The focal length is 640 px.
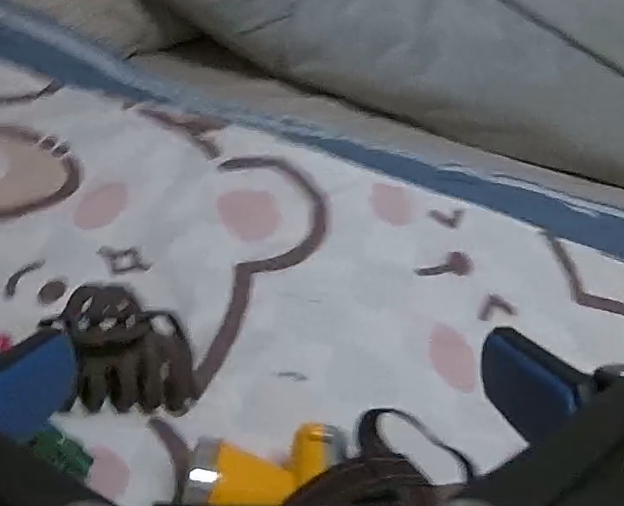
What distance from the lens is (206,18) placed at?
1.986ft

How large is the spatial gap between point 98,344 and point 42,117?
0.264 metres

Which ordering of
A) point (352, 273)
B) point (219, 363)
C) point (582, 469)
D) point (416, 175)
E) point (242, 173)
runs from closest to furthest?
point (582, 469), point (219, 363), point (352, 273), point (242, 173), point (416, 175)

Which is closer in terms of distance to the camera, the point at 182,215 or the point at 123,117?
the point at 182,215

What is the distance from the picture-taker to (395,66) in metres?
0.598

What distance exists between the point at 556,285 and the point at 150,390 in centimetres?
28.5

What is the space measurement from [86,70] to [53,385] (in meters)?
0.481

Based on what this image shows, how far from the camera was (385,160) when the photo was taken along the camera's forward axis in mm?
519

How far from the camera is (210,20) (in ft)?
1.987

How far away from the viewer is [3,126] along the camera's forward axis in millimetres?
459

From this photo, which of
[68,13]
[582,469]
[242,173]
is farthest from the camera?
[68,13]

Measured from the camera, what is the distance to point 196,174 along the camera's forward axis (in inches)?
17.84

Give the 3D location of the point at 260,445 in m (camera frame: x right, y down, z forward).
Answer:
(-0.025, 0.097, 0.314)

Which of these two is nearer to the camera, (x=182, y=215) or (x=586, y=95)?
(x=182, y=215)

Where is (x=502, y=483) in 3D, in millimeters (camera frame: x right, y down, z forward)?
(21, 25, 65)

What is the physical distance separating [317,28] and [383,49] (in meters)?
0.068

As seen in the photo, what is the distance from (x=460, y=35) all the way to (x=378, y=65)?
0.089m

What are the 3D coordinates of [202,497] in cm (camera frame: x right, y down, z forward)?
(-4.2, 9.9, 24.3)

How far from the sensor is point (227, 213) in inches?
17.07

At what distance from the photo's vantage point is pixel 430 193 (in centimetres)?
46.9

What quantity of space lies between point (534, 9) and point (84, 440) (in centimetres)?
58.1

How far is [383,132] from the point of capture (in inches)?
23.92
